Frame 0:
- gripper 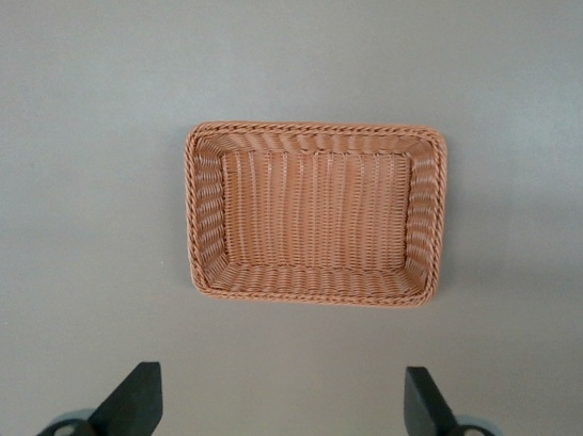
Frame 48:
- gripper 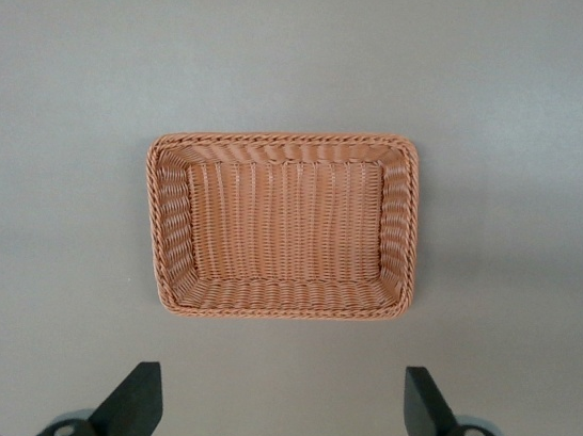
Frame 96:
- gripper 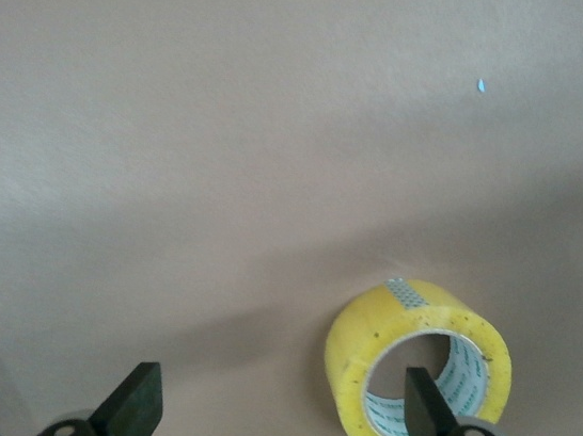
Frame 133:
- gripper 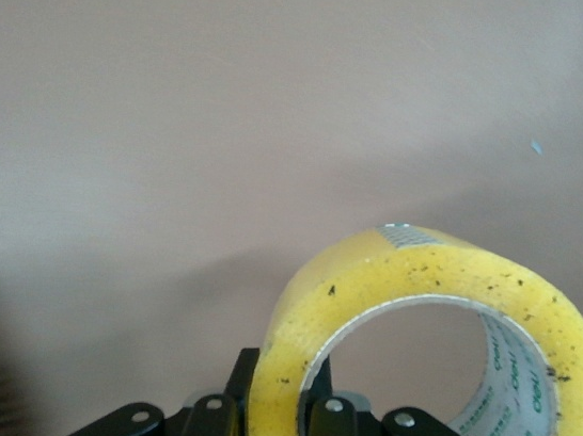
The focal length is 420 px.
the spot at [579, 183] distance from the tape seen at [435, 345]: 179 mm
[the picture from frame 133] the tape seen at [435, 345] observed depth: 327 mm
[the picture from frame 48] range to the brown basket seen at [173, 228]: 576 mm
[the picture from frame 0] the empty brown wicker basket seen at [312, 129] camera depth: 539 mm
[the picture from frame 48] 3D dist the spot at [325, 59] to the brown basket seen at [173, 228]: 309 mm
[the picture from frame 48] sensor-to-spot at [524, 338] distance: 608 mm
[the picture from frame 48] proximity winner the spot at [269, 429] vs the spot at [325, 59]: the spot at [325, 59]
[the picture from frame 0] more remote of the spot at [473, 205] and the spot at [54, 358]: the spot at [54, 358]
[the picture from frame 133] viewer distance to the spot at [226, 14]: 298 mm
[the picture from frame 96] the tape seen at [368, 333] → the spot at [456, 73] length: 170 mm
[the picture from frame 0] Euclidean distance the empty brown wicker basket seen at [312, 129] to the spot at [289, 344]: 341 mm
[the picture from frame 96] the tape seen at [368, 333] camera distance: 234 mm
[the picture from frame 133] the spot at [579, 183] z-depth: 329 mm
